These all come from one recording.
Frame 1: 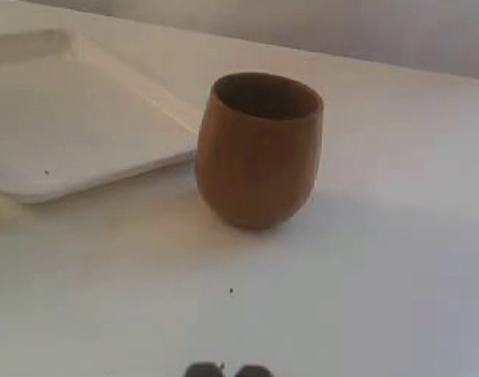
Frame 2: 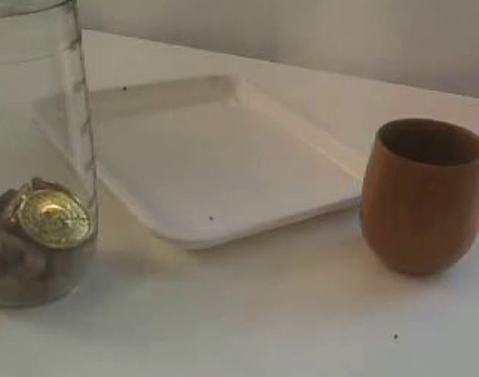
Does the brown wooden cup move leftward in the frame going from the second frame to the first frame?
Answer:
Yes
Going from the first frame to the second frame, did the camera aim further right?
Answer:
No
